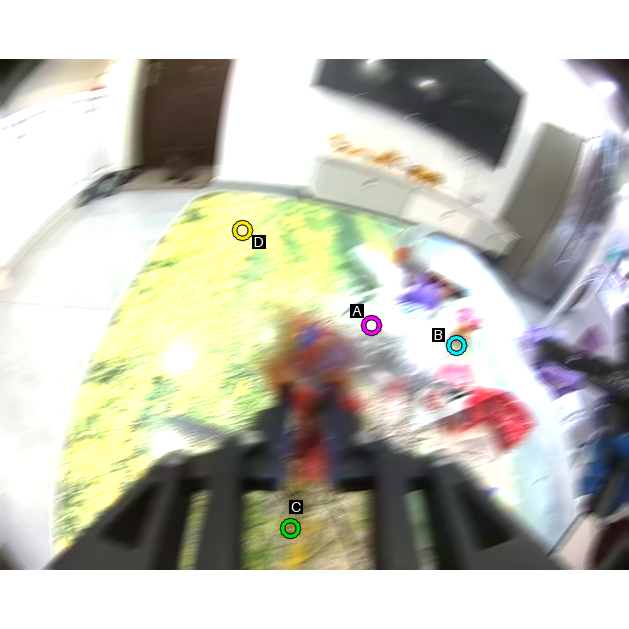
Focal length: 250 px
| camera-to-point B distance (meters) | 0.252 |
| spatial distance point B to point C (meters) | 0.246 |
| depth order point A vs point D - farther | point D |
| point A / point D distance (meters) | 0.214 |
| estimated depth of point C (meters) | 0.107 |
